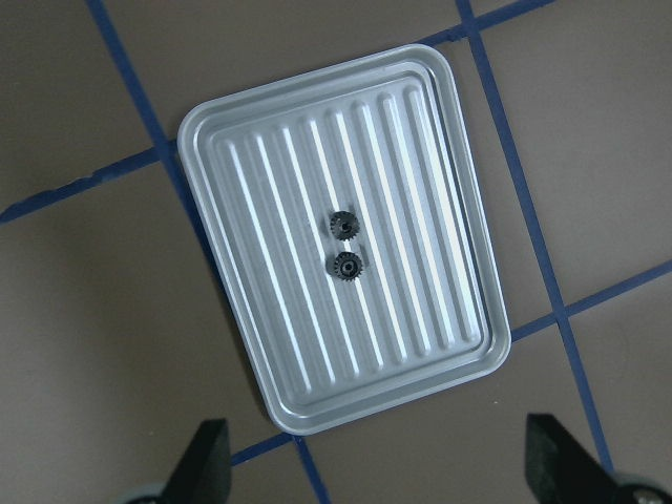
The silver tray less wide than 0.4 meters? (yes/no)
yes
